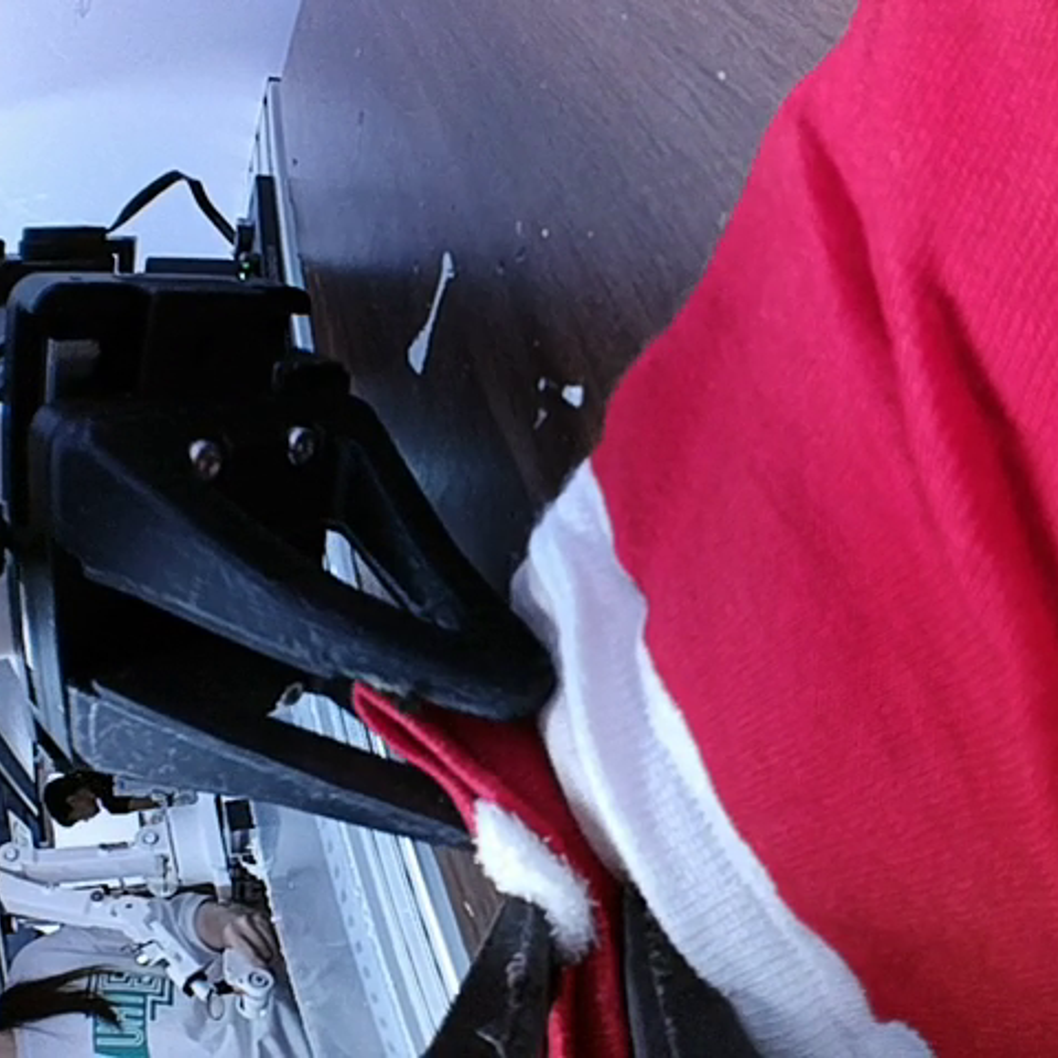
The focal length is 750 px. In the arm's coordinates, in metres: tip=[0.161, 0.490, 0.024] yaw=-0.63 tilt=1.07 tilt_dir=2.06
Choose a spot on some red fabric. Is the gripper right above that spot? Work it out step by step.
Red fabric: at (935, 463)
Going straight down, the gripper lands at: (626, 913)
Error right in the picture ≈ 0.047 m
Error up in the picture ≈ 0.059 m
Picture right, in the arm's axes = (cos(yaw), sin(yaw)) = (cos(-0.63), sin(-0.63)) = (0.808, -0.589)
Picture up, in the arm's axes = (-sin(yaw), cos(yaw)) = (0.589, 0.808)
Move = error right * picture right + error up * picture up = 0.047 * (0.808, -0.589) + 0.059 * (0.589, 0.808) = (0.073, 0.020) m
Target = tip + move = (0.161, 0.490) + (0.073, 0.020) = (0.234, 0.510) m
Distance to move = sqrt(0.073^2 + 0.020^2) = 0.076 m
Lined up (within 0.02 m)? 0.076 >= 0.02, so no
